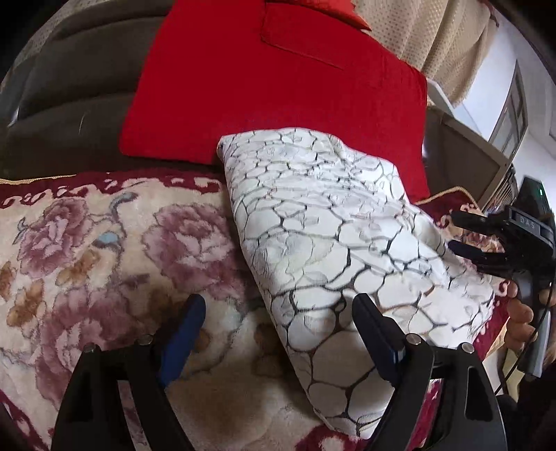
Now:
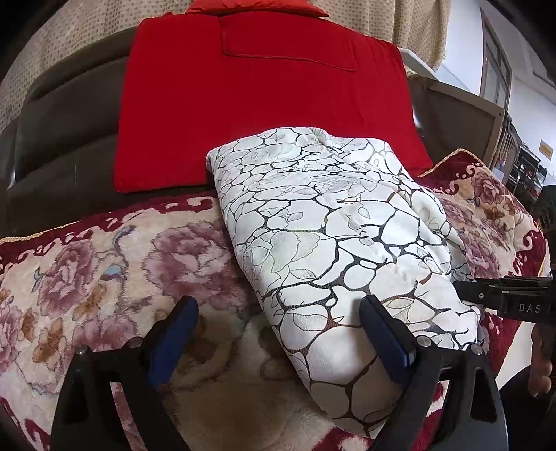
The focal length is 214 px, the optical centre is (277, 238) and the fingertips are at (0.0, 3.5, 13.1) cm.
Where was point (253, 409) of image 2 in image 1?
[241, 404]
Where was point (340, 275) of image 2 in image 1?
[350, 280]
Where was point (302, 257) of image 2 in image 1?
[316, 261]
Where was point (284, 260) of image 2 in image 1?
[298, 262]
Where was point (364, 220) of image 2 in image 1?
[375, 233]
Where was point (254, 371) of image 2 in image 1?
[246, 367]
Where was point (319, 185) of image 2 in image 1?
[333, 196]
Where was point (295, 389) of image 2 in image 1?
[283, 387]
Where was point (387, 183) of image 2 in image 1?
[392, 205]
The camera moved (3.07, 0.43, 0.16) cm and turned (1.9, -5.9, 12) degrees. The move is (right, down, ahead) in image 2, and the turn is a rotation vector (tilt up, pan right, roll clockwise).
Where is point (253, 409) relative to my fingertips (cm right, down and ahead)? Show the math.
Same point in image 1: (241, 404)
Lens distortion: too large to triangulate
Depth ≈ 11.6 cm
Right of the camera ≈ -1.7 cm
Down from the camera ≈ 12.2 cm
Offset = (right, down, depth) - fingertips = (-1.7, 12.2, 11.6) - (0.0, 3.5, 13.1) = (-1.7, 8.7, -1.5) cm
Is that point where the fingertips would close? no
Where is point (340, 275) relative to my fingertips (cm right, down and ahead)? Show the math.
Same point in image 1: (350, 280)
Lens distortion: too large to triangulate
Depth ≈ 12.6 cm
Right of the camera ≈ 3.9 cm
Down from the camera ≈ 2.3 cm
Offset = (right, down, depth) - fingertips = (3.9, 2.3, 12.6) - (0.0, 3.5, 13.1) = (3.9, -1.2, -0.5) cm
Is that point where the fingertips would close? maybe
